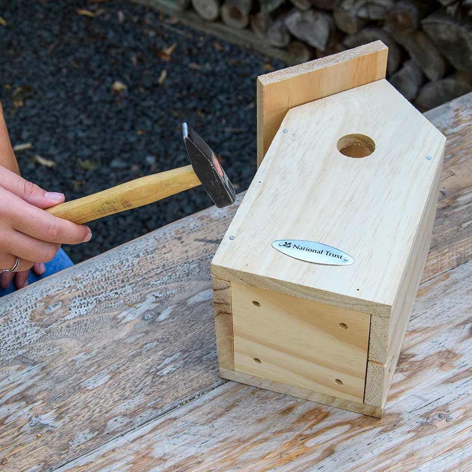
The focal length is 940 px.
The depth at the hammer is 80 centimetres.
From the hammer head near [208, 169] to the wooden nest box near [327, 233] it is 12 centimetres.
The 3D distance between the hammer near [156, 186] and the oval metal plaque near [312, 251] comes to 16 centimetres.
The camera is separated from the oval metal plaque by 72 centimetres.
The range from the camera to the spot at pixel [102, 332] is 85 centimetres.
